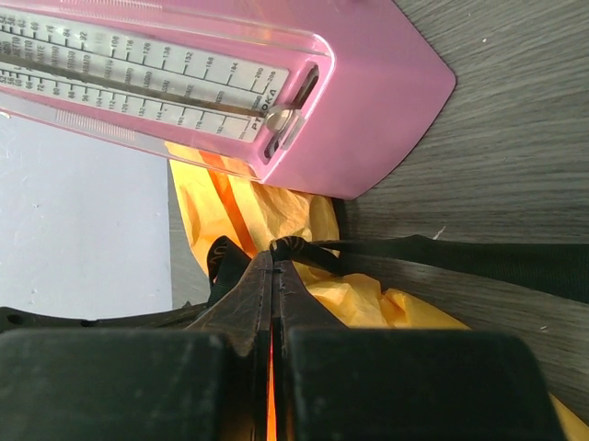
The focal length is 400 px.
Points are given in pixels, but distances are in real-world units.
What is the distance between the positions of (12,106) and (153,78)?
5.2 centimetres

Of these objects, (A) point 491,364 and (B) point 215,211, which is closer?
(A) point 491,364

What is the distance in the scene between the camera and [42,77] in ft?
0.47

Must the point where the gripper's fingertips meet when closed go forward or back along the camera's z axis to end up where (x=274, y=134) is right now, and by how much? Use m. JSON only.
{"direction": "forward", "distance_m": 0.046}

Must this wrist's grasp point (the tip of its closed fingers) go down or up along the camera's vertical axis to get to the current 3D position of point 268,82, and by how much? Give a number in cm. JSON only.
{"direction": "up", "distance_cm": 7.6}

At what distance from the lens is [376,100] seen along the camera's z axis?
175mm

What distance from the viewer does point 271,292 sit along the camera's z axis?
0.11 meters

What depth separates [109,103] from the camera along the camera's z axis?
15.8 cm

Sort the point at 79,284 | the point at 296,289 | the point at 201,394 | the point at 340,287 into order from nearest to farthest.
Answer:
the point at 201,394
the point at 296,289
the point at 340,287
the point at 79,284

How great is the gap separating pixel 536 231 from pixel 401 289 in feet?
0.25

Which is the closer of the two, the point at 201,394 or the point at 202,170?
the point at 201,394

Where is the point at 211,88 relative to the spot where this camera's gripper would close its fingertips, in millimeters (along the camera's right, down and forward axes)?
(-27, -72, 16)

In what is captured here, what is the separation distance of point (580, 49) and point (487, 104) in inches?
1.44

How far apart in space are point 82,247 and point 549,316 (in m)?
0.58

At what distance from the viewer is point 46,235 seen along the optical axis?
539mm

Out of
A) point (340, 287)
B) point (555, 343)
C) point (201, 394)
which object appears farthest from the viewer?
point (340, 287)

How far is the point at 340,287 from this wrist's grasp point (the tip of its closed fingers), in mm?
63

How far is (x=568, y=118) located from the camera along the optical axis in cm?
15.0

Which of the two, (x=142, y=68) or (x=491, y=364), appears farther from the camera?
(x=142, y=68)

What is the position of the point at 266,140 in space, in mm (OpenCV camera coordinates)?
(-14, -40, 199)

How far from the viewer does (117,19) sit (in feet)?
0.44

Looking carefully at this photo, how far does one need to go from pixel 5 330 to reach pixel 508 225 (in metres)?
0.22

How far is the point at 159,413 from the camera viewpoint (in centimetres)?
3.0

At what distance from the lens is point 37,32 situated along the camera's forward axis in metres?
0.13

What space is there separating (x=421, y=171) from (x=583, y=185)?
71 mm

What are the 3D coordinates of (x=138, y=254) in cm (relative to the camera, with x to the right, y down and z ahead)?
(-24.4, 5.4, 61.2)

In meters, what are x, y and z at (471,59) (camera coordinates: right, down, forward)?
(0.079, -0.072, 0.180)
